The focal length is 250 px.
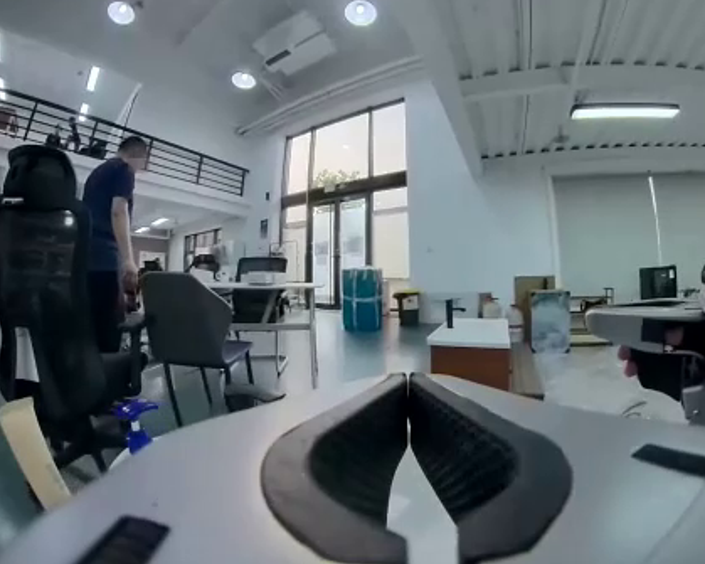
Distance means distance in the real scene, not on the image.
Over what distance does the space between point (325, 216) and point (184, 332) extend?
472.4cm

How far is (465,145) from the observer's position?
2562 millimetres

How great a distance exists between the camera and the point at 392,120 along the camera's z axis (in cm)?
455.1

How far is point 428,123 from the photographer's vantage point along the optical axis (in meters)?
3.838

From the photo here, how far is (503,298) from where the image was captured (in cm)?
331.5

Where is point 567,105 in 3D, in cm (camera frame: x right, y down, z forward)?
(203.5, -169.9, 154.5)

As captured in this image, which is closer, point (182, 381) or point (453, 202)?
point (182, 381)

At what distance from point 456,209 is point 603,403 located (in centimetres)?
319.1

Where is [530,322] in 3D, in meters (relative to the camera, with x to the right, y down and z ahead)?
(2.223, 0.580, 2.749)

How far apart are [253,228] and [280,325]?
5.281 m

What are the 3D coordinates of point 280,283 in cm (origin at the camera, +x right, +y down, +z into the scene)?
(-51.5, 1.7, 183.8)

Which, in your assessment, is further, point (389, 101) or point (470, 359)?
point (389, 101)

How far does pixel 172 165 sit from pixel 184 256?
12.334 feet

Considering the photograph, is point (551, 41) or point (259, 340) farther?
point (259, 340)

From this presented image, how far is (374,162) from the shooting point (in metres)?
4.802

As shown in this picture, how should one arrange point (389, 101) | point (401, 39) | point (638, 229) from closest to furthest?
1. point (638, 229)
2. point (401, 39)
3. point (389, 101)

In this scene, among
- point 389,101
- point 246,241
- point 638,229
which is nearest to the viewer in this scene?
point 638,229

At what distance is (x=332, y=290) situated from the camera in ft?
17.697

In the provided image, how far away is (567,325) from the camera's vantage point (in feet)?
8.105

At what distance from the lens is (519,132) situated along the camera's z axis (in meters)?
2.425

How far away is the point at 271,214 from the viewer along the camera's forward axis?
607.6 cm

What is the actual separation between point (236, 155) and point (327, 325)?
5.498 metres

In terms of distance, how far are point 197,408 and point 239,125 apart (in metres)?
7.277
